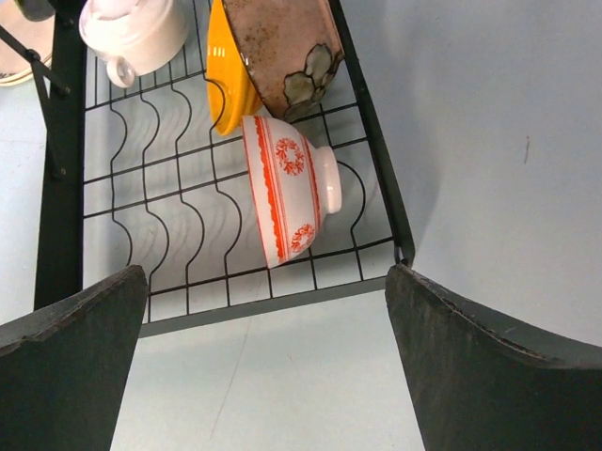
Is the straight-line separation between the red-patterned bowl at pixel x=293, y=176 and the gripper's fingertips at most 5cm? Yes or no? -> no
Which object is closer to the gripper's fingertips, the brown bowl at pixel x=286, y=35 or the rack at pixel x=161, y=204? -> the brown bowl
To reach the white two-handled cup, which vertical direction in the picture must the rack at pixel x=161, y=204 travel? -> up
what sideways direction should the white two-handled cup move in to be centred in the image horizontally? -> right
